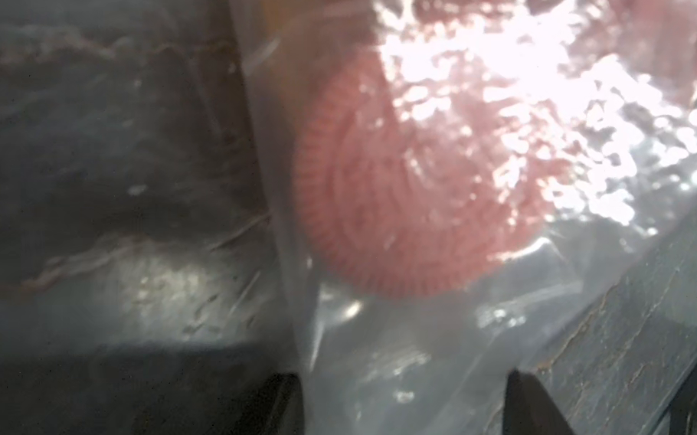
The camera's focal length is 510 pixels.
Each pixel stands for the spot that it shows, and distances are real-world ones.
The spot at (345, 381) and the spot at (109, 229) sit about 59 mm from each other.
The spot at (594, 380) lies at a distance from the spot at (309, 432) of about 156 mm.
How much farther the spot at (594, 380) is than the spot at (367, 398) from the camera: 102 mm.
The difference in camera distance, the spot at (345, 381) minus the spot at (16, 425), is 38 mm.
The distance of the spot at (229, 398) from the spot at (16, 425) is about 31 mm.
The z-distance from the camera to the spot at (229, 398) is 98 mm.
Out of the spot at (309, 432) and the spot at (109, 229), closest to the camera is the spot at (109, 229).
